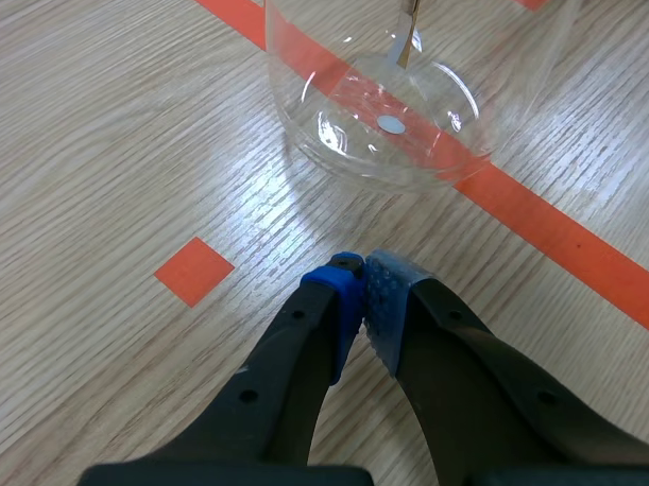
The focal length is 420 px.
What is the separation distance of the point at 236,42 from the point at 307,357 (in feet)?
0.557

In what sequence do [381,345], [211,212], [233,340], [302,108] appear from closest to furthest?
[381,345], [233,340], [211,212], [302,108]

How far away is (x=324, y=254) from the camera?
0.148 metres

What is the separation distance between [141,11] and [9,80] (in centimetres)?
6.9

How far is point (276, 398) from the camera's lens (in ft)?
0.212

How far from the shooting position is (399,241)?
0.491 feet

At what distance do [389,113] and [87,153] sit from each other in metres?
0.124

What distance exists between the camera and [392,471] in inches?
4.57

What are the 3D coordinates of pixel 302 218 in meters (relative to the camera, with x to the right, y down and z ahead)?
(-0.008, -0.009, 0.154)

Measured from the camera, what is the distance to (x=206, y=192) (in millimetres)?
160

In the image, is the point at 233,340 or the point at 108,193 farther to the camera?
the point at 108,193

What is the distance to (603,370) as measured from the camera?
0.420 feet

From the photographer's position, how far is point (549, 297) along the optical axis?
0.139 meters

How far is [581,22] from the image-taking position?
203mm

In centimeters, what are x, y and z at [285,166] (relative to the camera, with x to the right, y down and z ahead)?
(-1.5, -3.0, 16.5)

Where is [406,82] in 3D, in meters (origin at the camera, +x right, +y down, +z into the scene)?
(0.036, -0.070, 0.183)

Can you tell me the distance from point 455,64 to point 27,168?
186 millimetres

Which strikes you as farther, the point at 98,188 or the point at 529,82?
the point at 529,82

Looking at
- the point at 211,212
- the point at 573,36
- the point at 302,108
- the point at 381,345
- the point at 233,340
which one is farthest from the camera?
the point at 573,36

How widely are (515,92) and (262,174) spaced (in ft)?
0.383

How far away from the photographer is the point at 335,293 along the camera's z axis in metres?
0.099

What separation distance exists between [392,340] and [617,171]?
0.413ft
